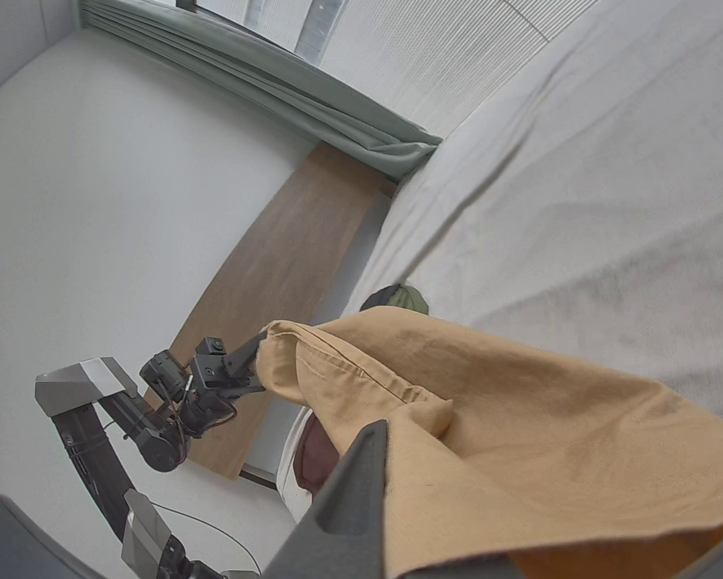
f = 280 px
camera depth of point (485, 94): 94.1 cm
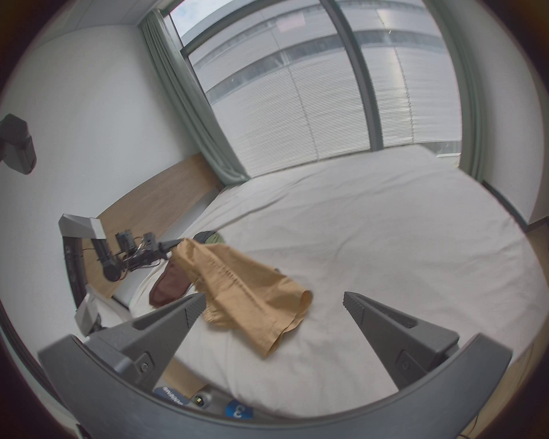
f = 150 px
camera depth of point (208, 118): 114.4 cm
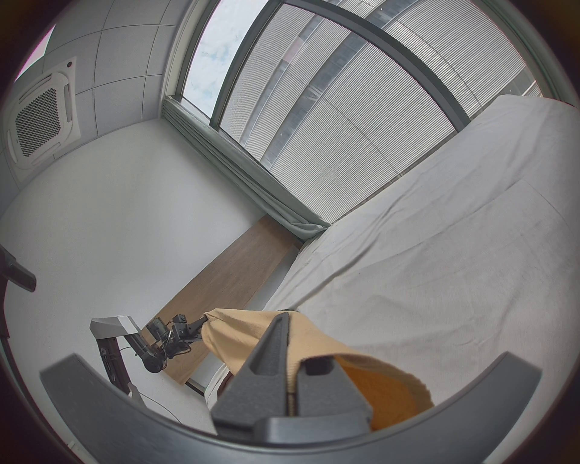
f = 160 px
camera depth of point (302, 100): 94.8 cm
